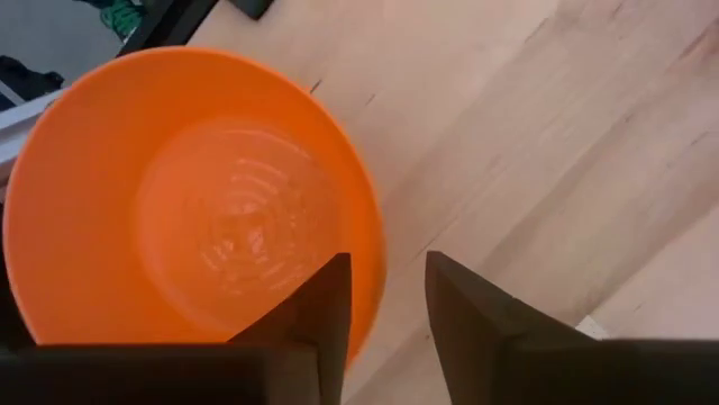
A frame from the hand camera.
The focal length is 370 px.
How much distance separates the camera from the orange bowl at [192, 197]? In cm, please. Somewhere near 14.5 centimeters.
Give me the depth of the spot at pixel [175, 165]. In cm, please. I'd estimate 14.2 centimeters.
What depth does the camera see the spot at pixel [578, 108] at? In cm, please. Somewhere near 13.7 centimeters.
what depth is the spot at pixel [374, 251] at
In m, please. Depth: 0.114 meters.
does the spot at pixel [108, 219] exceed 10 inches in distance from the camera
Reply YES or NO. NO
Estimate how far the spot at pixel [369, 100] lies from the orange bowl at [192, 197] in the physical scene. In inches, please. Around 3.1 inches, point to point.
